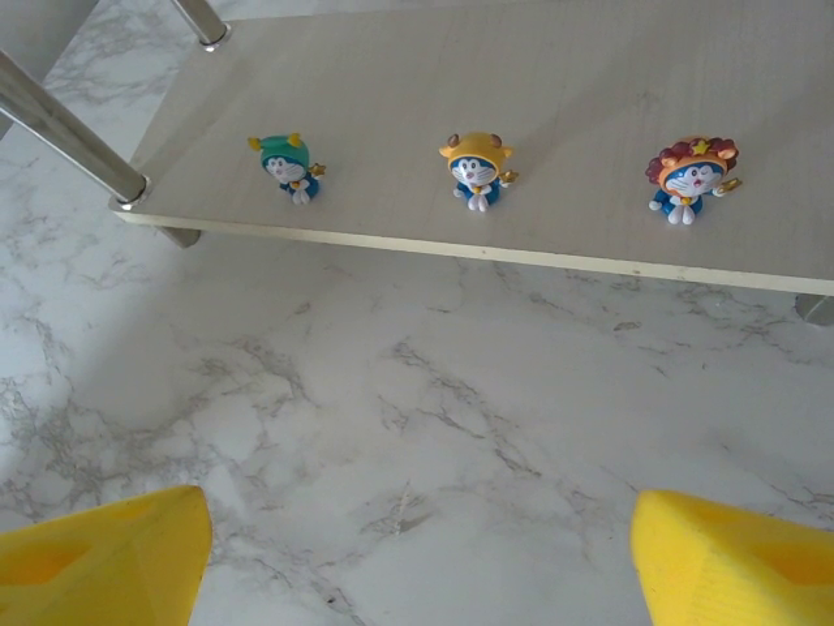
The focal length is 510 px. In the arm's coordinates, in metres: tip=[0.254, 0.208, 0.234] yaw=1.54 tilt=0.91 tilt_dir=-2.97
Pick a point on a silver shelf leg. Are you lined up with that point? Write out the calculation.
Silver shelf leg: pixel (28, 103)
Going straight down, the gripper lands at: (519, 552)
Error right in the picture ≈ -0.254 m
Error up in the picture ≈ 0.235 m
Picture right, in the arm's axes = (cos(yaw), sin(yaw)) = (cos(1.54), sin(1.54)) = (0.031, 1.000)
Picture up, in the arm's axes = (-sin(yaw), cos(yaw)) = (-1.000, 0.031)
Move = error right × picture right + error up × picture up = -0.254 × (0.031, 1.000) + 0.235 × (-1.000, 0.031) = (-0.243, -0.247) m
New position = tip + move = (0.254, 0.208) + (-0.243, -0.247) = (0.011, -0.039) m
Distance to move = √((-0.243)² + (-0.247)²) = 0.346 m
Lined up (within 0.02 m)? 0.346 ≥ 0.02, so no
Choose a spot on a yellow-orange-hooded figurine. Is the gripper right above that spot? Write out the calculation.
Yellow-orange-hooded figurine: pixel (476, 155)
Going straight down, the gripper lands at: (519, 552)
Error right in the picture ≈ 0.001 m
Error up in the picture ≈ 0.185 m
Picture right, in the arm's axes = (cos(yaw), sin(yaw)) = (cos(1.54), sin(1.54)) = (0.031, 1.000)
Picture up, in the arm's axes = (-sin(yaw), cos(yaw)) = (-1.000, 0.031)
Move = error right × picture right + error up × picture up = 0.001 × (0.031, 1.000) + 0.185 × (-1.000, 0.031) = (-0.185, 0.007) m
New position = tip + move = (0.254, 0.208) + (-0.185, 0.007) = (0.069, 0.215) m
Distance to move = √((-0.185)² + 0.007²) = 0.185 m
Lined up (within 0.02 m)? 0.185 ≥ 0.02, so no
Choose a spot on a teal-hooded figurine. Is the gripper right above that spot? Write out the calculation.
Teal-hooded figurine: pixel (284, 155)
Going straight down, the gripper lands at: (519, 552)
Error right in the picture ≈ -0.112 m
Error up in the picture ≈ 0.211 m
Picture right, in the arm's axes = (cos(yaw), sin(yaw)) = (cos(1.54), sin(1.54)) = (0.031, 1.000)
Picture up, in the arm's axes = (-sin(yaw), cos(yaw)) = (-1.000, 0.031)
Move = error right × picture right + error up × picture up = -0.112 × (0.031, 1.000) + 0.211 × (-1.000, 0.031) = (-0.214, -0.105) m
New position = tip + move = (0.254, 0.208) + (-0.214, -0.105) = (0.040, 0.103) m
Distance to move = √((-0.214)² + (-0.105)²) = 0.238 m
Lined up (within 0.02 m)? 0.238 ≥ 0.02, so no
